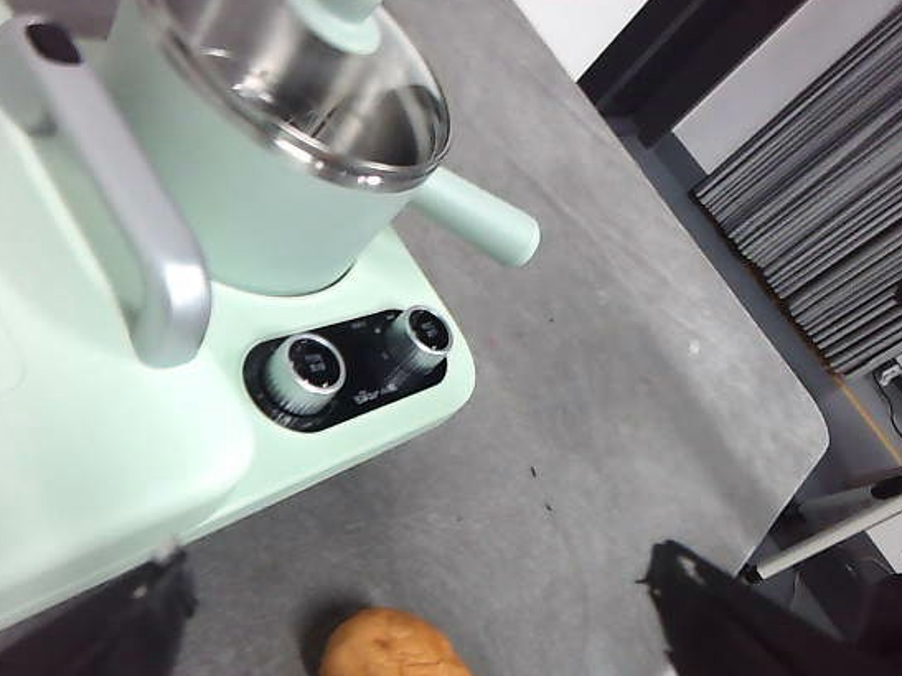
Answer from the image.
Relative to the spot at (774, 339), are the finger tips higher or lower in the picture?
Lower.

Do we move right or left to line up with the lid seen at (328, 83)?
Left.

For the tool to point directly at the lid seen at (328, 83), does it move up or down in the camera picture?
Up.

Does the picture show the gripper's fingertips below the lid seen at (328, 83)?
Yes.

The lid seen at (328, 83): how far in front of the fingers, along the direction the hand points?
25.6 cm.

